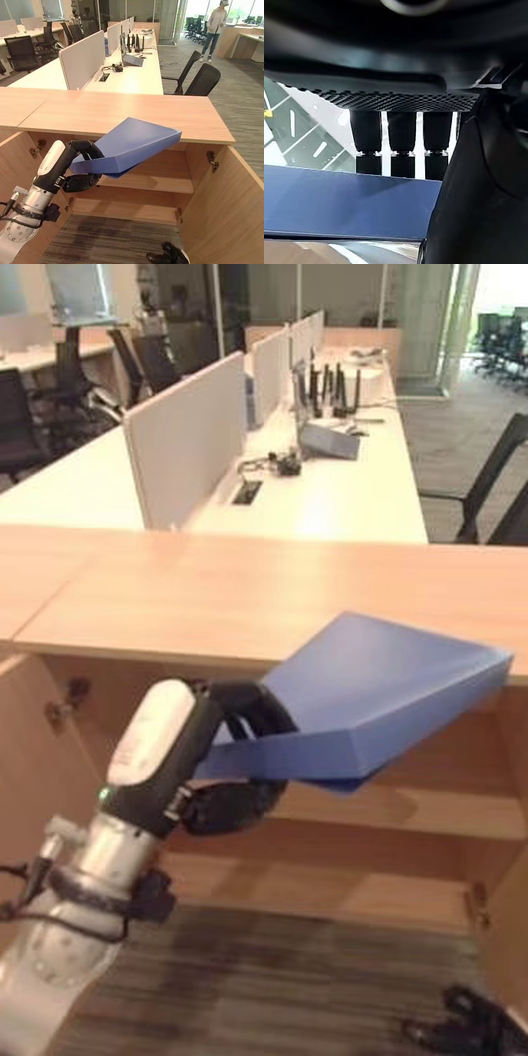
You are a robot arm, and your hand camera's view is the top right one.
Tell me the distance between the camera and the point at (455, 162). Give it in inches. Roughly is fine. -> 3 inches.
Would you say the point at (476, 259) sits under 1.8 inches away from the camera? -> No.
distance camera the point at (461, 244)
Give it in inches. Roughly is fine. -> 3 inches.
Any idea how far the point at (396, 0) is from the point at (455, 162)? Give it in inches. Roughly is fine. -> 2 inches.
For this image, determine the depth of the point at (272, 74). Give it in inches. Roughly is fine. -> 3 inches.
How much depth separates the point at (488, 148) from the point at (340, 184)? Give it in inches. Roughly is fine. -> 2 inches.
